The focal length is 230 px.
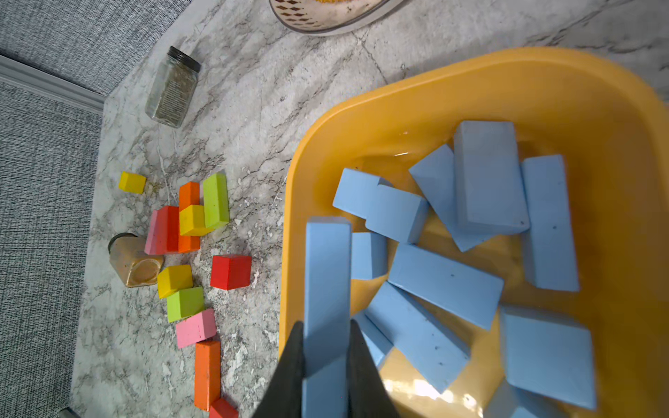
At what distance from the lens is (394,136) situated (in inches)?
6.71

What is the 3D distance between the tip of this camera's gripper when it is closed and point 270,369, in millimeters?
177

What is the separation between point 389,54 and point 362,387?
0.222 meters

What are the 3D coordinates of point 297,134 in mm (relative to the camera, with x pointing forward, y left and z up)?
(251, 31, 69)

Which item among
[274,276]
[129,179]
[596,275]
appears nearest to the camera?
[596,275]

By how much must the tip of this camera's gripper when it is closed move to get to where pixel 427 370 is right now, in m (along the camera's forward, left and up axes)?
(0.047, -0.061, -0.045)

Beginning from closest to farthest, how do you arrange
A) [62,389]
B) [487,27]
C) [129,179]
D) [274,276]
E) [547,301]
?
[547,301] → [487,27] → [274,276] → [129,179] → [62,389]

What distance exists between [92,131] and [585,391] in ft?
3.329

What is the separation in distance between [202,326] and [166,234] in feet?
0.416

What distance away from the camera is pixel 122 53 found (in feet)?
1.841

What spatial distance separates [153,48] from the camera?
1.703ft

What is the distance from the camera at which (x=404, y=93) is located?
13.0 centimetres

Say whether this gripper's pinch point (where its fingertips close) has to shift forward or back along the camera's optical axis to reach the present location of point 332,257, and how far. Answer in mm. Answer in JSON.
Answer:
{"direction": "back", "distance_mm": 20}

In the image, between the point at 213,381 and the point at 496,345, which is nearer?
the point at 496,345

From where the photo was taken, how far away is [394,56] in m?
0.200

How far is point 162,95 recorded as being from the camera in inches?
14.08

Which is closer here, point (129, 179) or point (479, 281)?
point (479, 281)

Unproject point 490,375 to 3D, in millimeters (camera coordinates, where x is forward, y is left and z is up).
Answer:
(138, -97, -95)

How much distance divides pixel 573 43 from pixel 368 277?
0.181 meters

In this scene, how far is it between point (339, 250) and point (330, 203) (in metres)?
0.109

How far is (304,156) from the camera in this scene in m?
0.159

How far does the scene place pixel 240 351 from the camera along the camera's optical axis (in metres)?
0.254

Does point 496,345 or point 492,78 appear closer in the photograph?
point 492,78

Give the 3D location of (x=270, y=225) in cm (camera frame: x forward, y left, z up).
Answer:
(25.5, 6.1, -2.3)

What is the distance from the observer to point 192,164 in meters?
0.361

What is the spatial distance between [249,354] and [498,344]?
22.4 cm

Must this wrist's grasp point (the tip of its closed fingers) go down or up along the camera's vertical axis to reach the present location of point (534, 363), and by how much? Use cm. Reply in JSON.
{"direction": "down", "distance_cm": 1.9}
